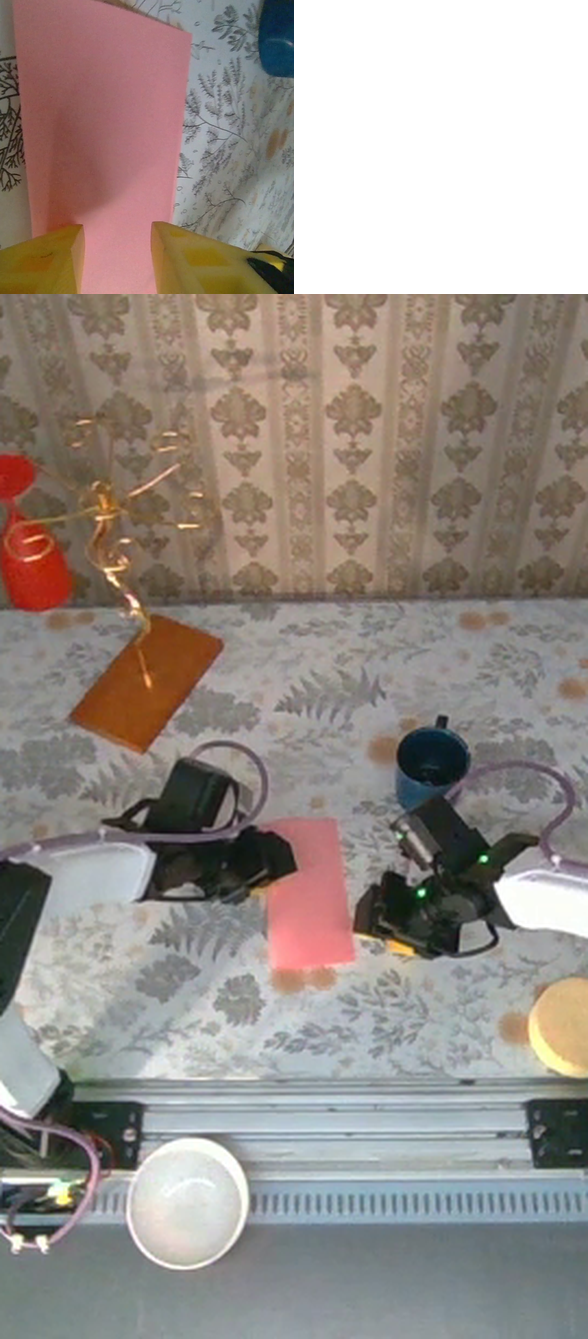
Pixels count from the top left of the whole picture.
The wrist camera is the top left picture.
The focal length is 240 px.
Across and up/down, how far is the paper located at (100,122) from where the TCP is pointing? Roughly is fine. 0.01 m left and 0.04 m up in the gripper's frame.
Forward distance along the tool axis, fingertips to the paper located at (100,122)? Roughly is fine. Roughly 0.03 m.
